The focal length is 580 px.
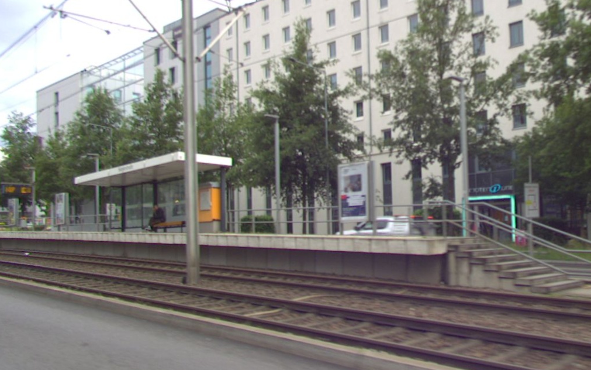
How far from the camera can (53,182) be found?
72.0m

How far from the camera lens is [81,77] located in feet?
283

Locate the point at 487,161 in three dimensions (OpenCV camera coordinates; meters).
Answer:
(10.72, -1.31, 31.38)

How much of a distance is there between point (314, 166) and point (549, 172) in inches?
548

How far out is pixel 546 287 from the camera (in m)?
11.5

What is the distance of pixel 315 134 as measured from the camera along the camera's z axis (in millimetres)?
37614

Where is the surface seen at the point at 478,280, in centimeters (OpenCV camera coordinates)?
(418, 212, 1286)

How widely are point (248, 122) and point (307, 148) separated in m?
5.63

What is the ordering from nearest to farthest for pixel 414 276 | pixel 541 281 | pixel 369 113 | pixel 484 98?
pixel 541 281, pixel 414 276, pixel 484 98, pixel 369 113

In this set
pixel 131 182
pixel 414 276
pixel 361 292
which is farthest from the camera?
pixel 131 182

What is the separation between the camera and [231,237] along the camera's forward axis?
1961 centimetres

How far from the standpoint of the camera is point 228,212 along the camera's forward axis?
24529 millimetres

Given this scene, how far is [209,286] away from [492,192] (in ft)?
84.7

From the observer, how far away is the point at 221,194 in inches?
972

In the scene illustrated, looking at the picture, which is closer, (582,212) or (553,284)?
(553,284)

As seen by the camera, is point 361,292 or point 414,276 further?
point 414,276

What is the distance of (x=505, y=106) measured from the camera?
30339 millimetres

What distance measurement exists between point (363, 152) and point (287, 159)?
5.92 metres

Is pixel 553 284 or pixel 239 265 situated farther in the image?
pixel 239 265

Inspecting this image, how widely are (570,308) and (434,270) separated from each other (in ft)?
14.4

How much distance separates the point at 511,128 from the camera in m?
36.7

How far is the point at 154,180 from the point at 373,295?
1932 centimetres

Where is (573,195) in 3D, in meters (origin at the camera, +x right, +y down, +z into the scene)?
(14.61, 0.48, 28.92)
